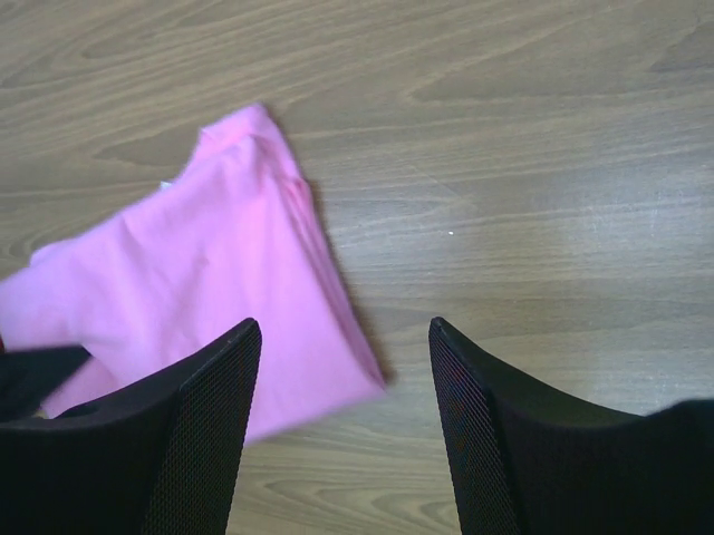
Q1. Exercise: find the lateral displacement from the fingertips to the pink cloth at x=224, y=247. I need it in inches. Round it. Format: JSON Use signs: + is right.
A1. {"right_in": -4}

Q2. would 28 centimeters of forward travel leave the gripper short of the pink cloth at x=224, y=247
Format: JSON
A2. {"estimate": false}

